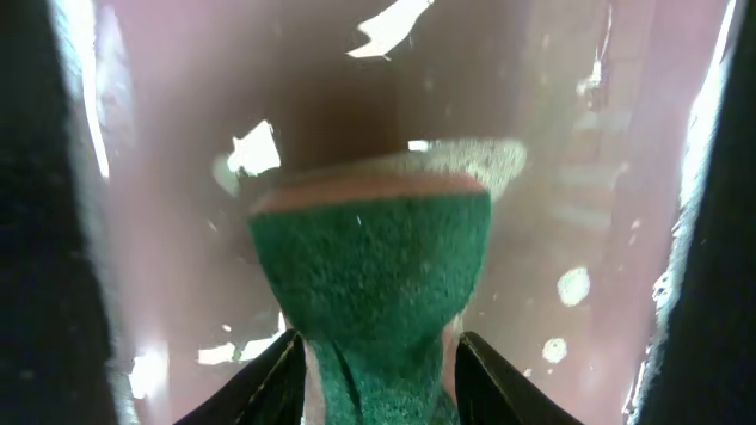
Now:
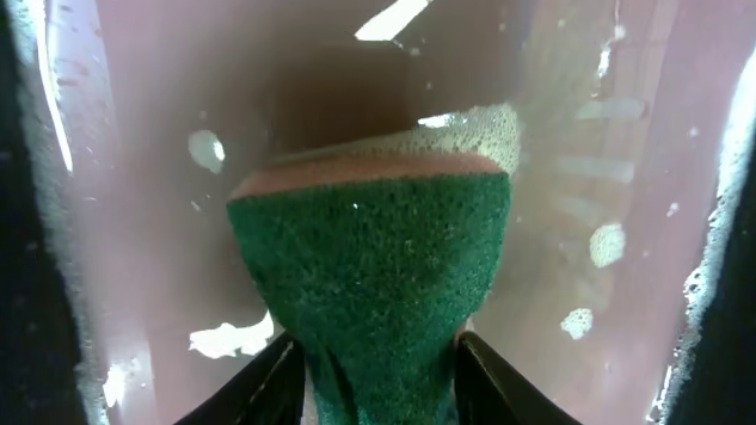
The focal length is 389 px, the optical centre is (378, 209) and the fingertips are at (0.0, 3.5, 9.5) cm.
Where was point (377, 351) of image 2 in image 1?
[377, 346]
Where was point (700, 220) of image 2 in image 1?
[665, 230]
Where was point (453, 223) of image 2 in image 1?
[442, 236]
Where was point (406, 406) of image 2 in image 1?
[402, 393]
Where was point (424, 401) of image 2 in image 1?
[418, 389]
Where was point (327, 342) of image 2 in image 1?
[333, 337]
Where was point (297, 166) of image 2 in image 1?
[308, 184]
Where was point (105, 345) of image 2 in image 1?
[132, 340]
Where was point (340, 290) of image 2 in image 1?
[346, 292]
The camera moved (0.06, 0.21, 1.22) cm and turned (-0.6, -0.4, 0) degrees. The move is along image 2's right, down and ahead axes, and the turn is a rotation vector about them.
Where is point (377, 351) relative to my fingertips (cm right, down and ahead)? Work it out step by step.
Same point in image 1: (377, 346)
Lens distortion: small
With the camera's turn undone = (377, 346) rotated by (0.6, 0.4, 0) degrees = (380, 341)
Shift in y = 341 - 351 = -10 px
Pixels from centre = 341 - 209 = 132 px
Depth = (focal length * move down - pixels from centre * move ahead) / shift = (389 * 0.21 - 132 * 1.22) / (-10) = (81.69 - 161.04) / (-10) = -79.35 / (-10) = 7.9 cm
Right of the camera = (x - centre x) * depth / focal length = (377 - 378) * 7.9 / 389 = 0.0 cm
Down from the camera = (y - centre y) * depth / focal length = (351 - 209) * 7.9 / 389 = 2.9 cm
From the fingertips = (right, down, depth) - fingertips = (0.0, 2.9, 7.9) - (0.0, 3.5, 9.5) = (0.0, -0.6, -1.6) cm
Between the fingers? maybe
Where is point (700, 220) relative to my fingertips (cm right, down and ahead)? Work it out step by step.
Same point in image 1: (665, 230)
Lens distortion: small
With the camera's turn undone = (665, 230) rotated by (0.6, 0.4, 0) degrees = (669, 226)
Shift in x = 669 - 700 = -31 px
Pixels from centre = 669 - 378 = 291 px
Depth = (focal length * move right - pixels from centre * move ahead) / shift = (389 * 0.06 - 291 * 1.22) / (-31) = (23.34 - 355.02) / (-31) = -331.68 / (-31) = 10.7 cm
Right of the camera = (x - centre x) * depth / focal length = (700 - 378) * 10.7 / 389 = 8.9 cm
Down from the camera = (y - centre y) * depth / focal length = (220 - 209) * 10.7 / 389 = 0.3 cm
From the fingertips = (right, down, depth) - fingertips = (8.9, 0.3, 10.7) - (0.0, 3.5, 9.5) = (8.9, -3.2, 1.2) cm
Between the fingers? no
